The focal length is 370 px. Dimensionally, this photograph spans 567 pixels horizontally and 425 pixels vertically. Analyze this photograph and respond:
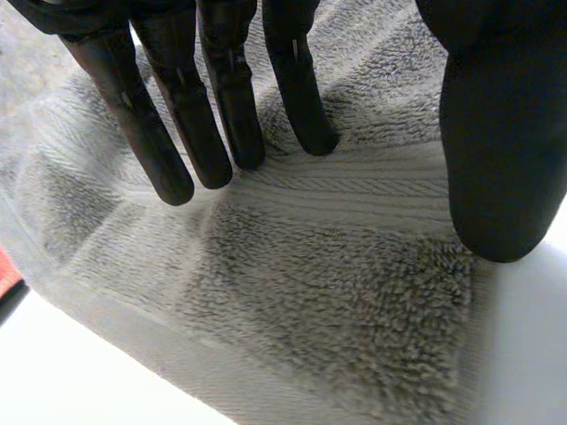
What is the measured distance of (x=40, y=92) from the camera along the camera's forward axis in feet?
2.008

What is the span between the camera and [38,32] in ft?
1.924

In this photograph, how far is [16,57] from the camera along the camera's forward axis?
1.901ft

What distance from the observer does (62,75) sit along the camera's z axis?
0.621 m
